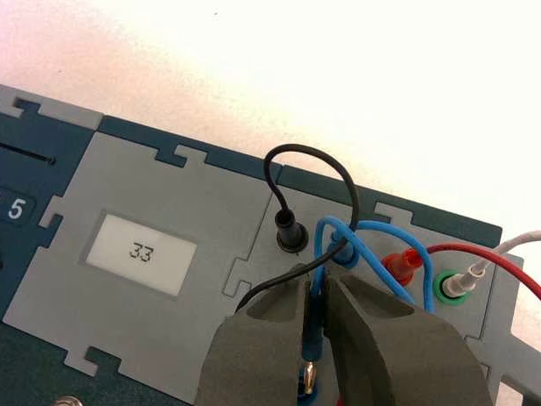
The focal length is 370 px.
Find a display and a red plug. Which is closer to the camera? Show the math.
Display: pixel (141, 253), depth ≈ 17.4 cm
Red plug: pixel (405, 262), depth ≈ 15.1 cm
Comparison: 15.1 < 17.4
Answer: red plug
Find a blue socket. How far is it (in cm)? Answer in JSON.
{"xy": [312, 394], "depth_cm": 14.8}
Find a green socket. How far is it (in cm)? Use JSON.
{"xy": [440, 294], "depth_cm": 15.2}
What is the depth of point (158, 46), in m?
0.315
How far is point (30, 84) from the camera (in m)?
0.317
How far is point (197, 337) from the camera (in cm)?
16.0
